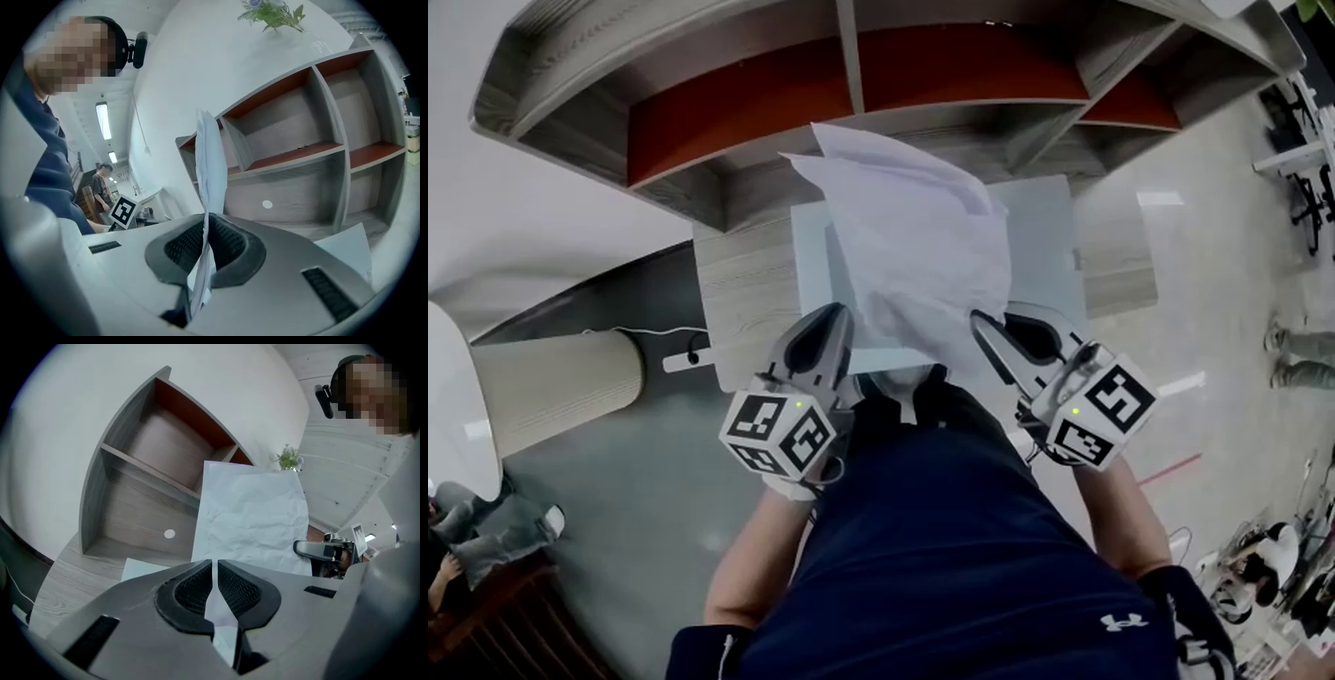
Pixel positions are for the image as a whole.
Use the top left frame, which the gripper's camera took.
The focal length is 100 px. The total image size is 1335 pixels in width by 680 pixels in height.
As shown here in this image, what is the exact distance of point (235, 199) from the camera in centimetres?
55.3

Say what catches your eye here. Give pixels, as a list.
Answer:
- paper (212,158)
- potted plant (272,14)

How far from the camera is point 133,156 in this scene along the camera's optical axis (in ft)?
7.442

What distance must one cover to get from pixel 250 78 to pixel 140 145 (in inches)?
71.49

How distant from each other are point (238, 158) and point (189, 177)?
0.310 m

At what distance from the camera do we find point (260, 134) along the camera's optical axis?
366 mm

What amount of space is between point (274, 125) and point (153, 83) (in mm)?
1145

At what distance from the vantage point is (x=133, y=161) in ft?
8.658

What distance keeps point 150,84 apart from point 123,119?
1655mm

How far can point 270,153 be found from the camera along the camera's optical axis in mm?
365

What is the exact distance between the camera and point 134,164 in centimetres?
251.9

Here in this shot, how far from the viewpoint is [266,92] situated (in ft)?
0.746

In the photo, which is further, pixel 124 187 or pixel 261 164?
pixel 124 187

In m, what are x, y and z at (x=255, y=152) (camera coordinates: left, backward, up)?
(-0.195, -0.401, 0.060)

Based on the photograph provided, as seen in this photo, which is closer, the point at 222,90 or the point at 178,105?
the point at 222,90

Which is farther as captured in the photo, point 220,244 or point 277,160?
point 277,160

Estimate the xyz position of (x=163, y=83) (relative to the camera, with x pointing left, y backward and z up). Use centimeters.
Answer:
(39.4, -64.5, 71.0)

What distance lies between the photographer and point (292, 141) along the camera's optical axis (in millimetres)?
296
